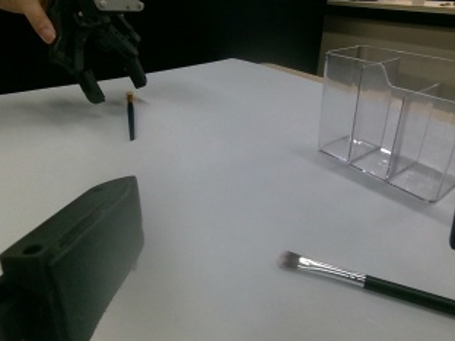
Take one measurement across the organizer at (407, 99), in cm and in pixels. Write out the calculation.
Actual size ~ 11.7 cm
Edges: (393, 184), (415, 55)
Size in the image = sqrt((415 - 393)**2 + (184 - 55)**2) = 131 px
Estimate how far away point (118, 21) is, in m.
0.407
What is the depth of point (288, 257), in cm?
20.2
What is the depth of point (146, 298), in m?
0.177
